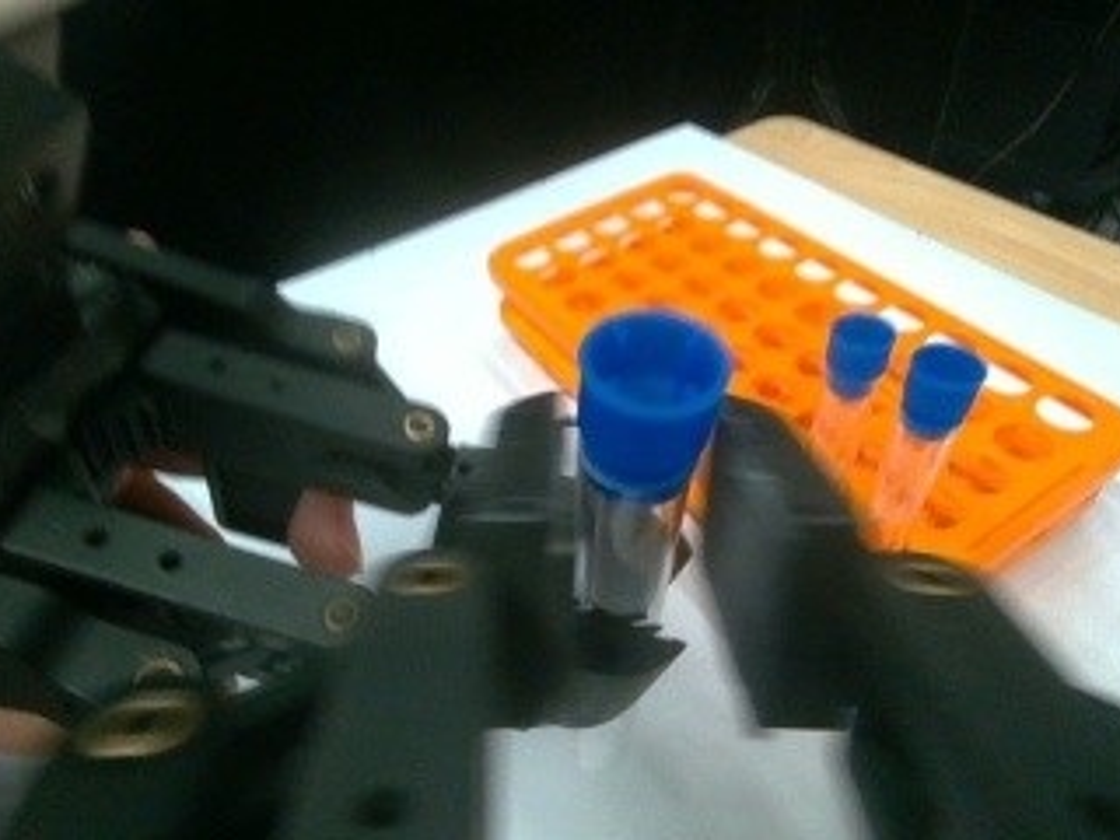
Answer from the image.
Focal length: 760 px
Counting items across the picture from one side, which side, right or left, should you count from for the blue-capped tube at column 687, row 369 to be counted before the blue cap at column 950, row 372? Left
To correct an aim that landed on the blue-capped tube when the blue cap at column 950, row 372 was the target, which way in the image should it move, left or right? Right
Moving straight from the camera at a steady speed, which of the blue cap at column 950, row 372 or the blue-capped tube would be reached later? The blue cap
